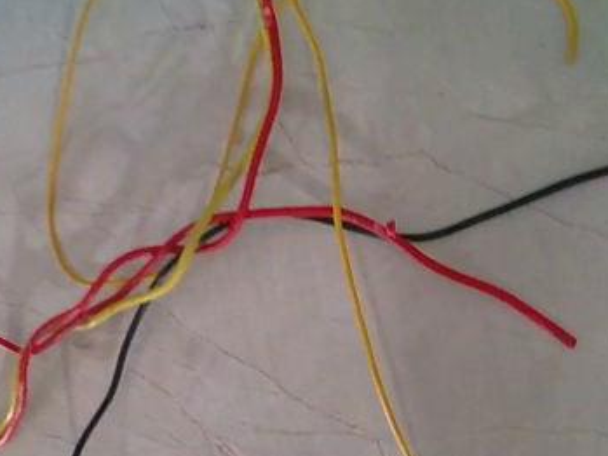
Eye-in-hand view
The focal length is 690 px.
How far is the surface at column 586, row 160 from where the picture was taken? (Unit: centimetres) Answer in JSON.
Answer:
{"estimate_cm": 19.9}
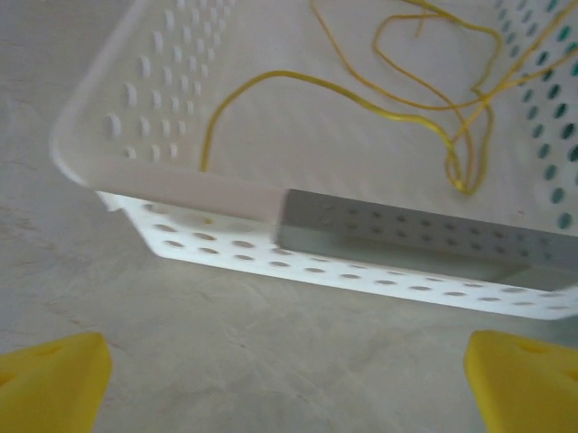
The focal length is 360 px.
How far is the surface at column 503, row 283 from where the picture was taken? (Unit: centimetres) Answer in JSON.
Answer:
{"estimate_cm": 9.7}
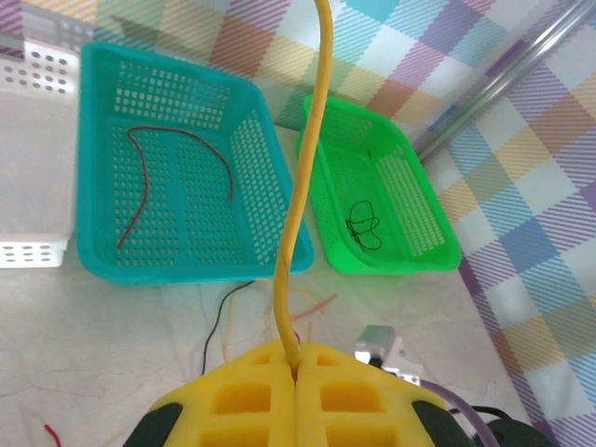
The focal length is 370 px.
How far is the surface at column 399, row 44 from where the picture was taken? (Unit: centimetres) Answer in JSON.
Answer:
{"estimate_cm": 68.2}
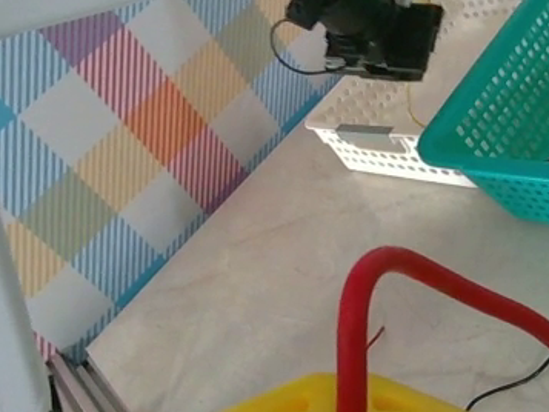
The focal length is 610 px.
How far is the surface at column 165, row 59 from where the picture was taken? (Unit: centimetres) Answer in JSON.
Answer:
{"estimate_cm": 81.9}
